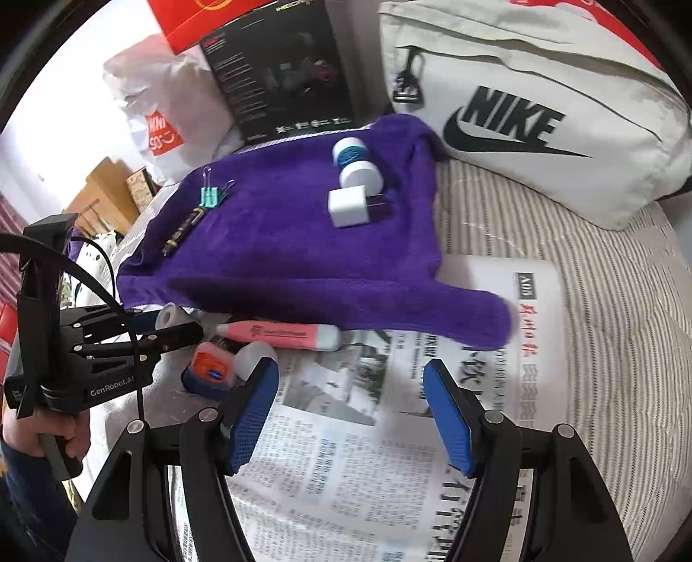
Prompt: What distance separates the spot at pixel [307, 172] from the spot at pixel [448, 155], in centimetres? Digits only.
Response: 16.1

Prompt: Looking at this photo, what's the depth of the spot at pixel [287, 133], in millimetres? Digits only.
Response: 370

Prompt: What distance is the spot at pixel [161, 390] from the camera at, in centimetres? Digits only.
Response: 17.7

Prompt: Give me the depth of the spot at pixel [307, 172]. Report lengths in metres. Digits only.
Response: 0.284

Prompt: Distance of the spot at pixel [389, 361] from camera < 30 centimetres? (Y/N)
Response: Y

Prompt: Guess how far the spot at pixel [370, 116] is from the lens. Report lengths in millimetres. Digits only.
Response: 364

